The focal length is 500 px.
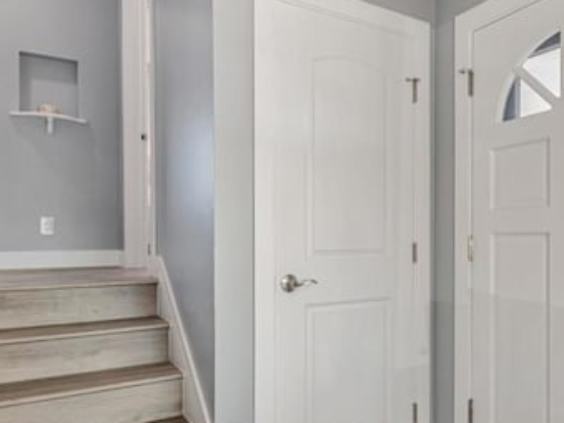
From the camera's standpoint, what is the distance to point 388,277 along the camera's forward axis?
2.22 meters

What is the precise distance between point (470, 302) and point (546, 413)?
1.82 feet

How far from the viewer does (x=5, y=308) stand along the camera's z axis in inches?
91.5

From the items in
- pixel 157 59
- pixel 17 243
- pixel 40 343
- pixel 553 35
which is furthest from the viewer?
pixel 17 243

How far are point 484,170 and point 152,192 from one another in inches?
73.0

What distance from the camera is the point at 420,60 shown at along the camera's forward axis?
91.5 inches

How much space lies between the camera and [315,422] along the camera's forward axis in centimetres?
204

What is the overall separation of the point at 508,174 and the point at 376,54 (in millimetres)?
798

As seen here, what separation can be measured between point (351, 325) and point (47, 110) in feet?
9.19

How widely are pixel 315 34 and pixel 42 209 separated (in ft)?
8.55

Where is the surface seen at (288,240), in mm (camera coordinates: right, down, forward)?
(36, 121, 2039)

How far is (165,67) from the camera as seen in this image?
8.59 ft

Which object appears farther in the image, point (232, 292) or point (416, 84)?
point (416, 84)

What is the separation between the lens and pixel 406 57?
230cm

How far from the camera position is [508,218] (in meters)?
1.92

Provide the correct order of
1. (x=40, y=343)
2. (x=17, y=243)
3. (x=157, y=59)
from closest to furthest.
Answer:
(x=40, y=343)
(x=157, y=59)
(x=17, y=243)

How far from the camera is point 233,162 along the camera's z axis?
194 cm

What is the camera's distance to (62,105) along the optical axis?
13.1 feet

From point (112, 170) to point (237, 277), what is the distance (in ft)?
8.01

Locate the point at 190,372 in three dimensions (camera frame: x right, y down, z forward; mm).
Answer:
(-356, 650, 2061)

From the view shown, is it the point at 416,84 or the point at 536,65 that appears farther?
the point at 416,84

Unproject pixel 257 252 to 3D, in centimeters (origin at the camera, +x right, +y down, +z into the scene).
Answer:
(-9, 16, 196)

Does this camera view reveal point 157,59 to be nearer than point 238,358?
No
